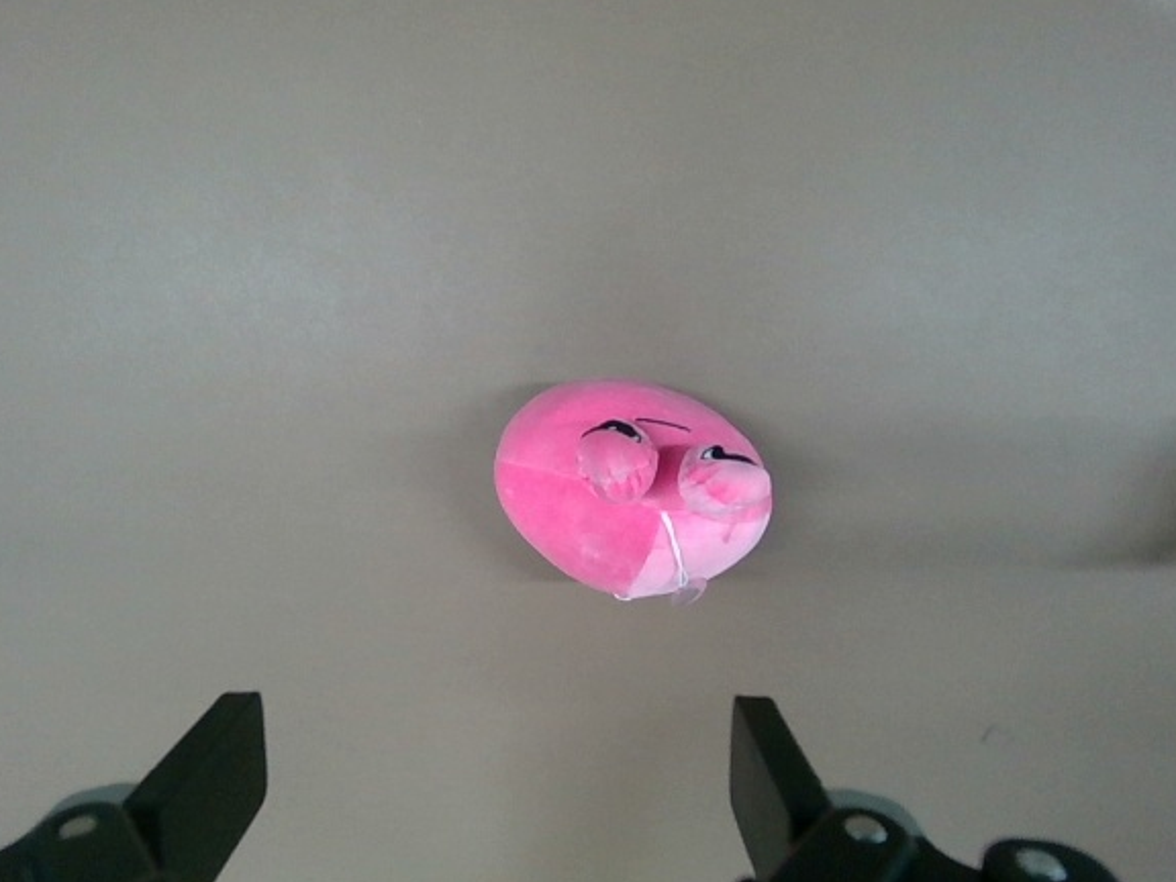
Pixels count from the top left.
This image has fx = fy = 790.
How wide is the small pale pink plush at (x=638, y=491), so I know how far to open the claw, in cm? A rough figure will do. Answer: 16 cm
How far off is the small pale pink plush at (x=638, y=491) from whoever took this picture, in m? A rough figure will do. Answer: 0.43 m
